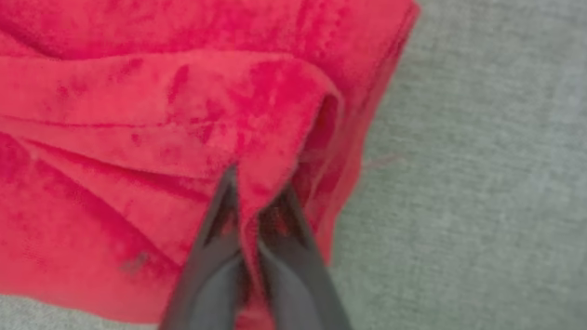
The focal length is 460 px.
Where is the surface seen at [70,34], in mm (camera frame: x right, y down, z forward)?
(-55, -32, 107)

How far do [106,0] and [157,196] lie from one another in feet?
0.162

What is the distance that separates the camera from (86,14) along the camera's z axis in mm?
105

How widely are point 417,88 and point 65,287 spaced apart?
0.106 metres

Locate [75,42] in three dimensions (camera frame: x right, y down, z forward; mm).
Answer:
(-54, -30, 107)

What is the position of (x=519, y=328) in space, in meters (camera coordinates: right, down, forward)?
(0.061, 0.044, 0.130)

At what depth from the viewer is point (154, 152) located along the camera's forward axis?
106 mm

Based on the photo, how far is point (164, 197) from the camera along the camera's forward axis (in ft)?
0.364

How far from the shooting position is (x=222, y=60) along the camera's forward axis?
0.342 feet

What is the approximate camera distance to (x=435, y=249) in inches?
4.92

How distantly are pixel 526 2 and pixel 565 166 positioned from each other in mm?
42

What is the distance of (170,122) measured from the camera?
4.20 inches

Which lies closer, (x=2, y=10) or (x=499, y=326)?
(x=2, y=10)

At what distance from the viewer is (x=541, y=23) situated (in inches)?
4.52

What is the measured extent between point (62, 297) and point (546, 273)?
5.10 inches

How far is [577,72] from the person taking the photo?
4.60 inches

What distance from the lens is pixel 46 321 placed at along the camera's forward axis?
0.133 meters

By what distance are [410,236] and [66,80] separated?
96 millimetres

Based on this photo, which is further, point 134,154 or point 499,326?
point 499,326

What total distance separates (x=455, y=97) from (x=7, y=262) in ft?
0.410
